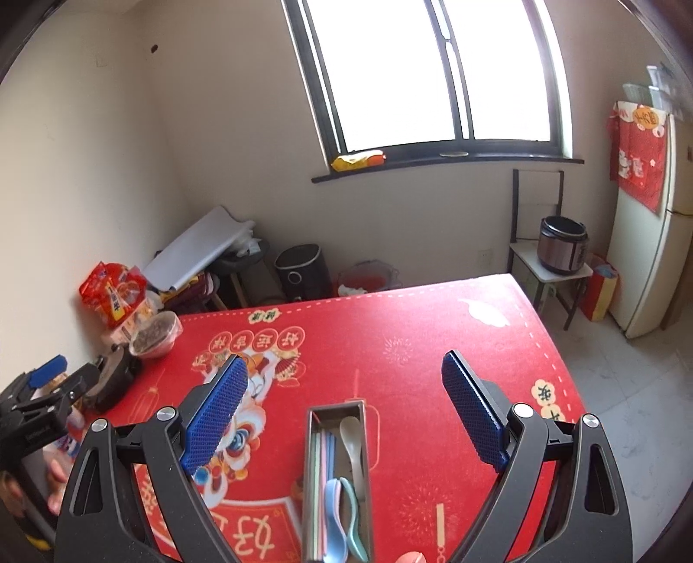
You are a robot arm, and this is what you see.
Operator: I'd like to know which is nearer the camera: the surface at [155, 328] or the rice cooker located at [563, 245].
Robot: The surface at [155, 328] is nearer the lens.
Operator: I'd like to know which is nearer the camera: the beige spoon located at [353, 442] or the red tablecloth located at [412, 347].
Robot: The beige spoon is nearer the lens.
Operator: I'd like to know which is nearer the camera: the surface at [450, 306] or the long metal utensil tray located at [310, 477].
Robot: The long metal utensil tray located at [310, 477] is nearer the lens.
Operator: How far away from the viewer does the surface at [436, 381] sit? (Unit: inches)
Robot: 17.9 in from the camera.
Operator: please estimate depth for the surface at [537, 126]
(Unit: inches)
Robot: Depth: 40.4 in.
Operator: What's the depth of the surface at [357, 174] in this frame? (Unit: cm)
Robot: About 119.7 cm.
